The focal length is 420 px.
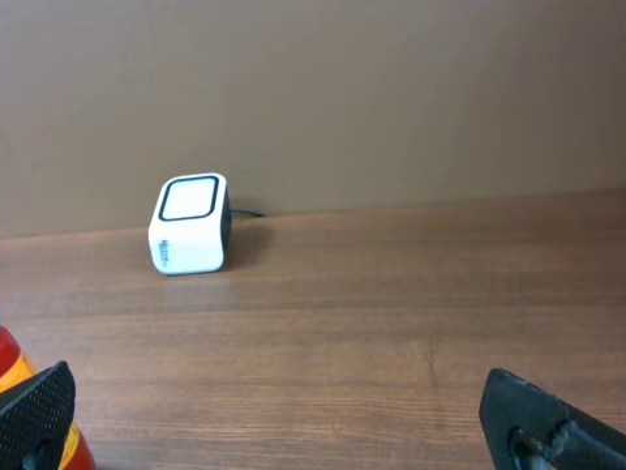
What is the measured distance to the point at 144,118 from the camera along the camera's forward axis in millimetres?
577

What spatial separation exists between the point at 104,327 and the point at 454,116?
1.627ft

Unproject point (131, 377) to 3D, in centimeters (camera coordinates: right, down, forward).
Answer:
(-15.9, 12.5, 35.7)

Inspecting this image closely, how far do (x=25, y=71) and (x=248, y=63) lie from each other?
1.030 ft

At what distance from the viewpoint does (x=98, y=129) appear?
0.586m

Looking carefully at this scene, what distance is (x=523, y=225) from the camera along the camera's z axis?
1.774ft

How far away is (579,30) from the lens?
52.2 cm

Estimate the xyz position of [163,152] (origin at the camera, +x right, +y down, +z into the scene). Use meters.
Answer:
(-0.218, -0.121, 0.600)

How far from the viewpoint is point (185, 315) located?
1.425ft

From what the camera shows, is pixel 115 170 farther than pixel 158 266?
Yes

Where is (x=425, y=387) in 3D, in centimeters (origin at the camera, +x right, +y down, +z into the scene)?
(8.4, 11.5, 32.7)

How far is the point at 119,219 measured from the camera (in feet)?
2.138

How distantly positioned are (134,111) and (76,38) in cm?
11.5

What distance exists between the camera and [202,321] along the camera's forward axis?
0.421 metres

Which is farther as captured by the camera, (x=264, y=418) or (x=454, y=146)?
(x=454, y=146)

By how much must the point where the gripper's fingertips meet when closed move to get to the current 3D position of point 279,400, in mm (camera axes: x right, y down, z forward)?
(-18, 93, 230)

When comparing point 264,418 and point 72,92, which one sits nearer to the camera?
point 264,418

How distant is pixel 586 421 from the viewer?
7.2cm

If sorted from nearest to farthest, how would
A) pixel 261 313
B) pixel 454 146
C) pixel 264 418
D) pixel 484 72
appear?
pixel 264 418 → pixel 261 313 → pixel 484 72 → pixel 454 146

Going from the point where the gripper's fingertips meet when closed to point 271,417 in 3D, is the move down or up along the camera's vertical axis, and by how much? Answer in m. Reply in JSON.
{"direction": "down", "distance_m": 0.100}

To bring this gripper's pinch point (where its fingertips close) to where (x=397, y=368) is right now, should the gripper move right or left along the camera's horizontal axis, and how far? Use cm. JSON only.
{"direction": "right", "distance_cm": 7.5}

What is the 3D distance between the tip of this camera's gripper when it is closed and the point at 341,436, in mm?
226

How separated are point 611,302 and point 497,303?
3.73 inches

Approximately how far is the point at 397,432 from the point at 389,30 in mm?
450

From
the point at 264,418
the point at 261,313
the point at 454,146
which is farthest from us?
the point at 454,146

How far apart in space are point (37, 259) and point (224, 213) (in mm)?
305

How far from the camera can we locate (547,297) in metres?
0.412
